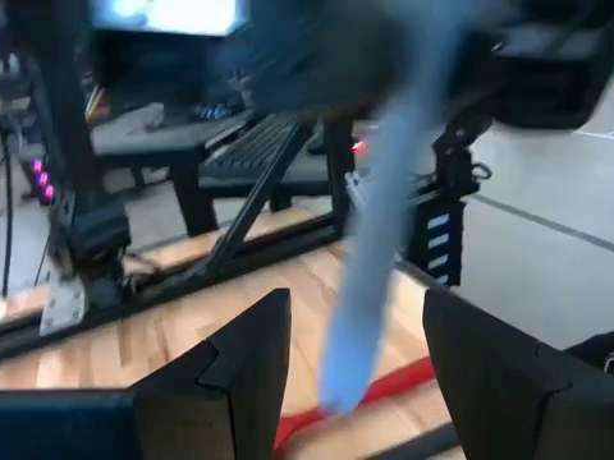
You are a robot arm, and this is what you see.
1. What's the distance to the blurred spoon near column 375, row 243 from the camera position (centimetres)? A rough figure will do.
The blurred spoon near column 375, row 243 lies at roughly 10 centimetres from the camera.
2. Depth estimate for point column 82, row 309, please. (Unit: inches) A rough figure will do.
In camera coordinates, point column 82, row 309 has a depth of 21 inches.
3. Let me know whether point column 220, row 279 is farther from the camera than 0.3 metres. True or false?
True
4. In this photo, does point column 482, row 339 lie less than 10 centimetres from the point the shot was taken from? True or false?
True
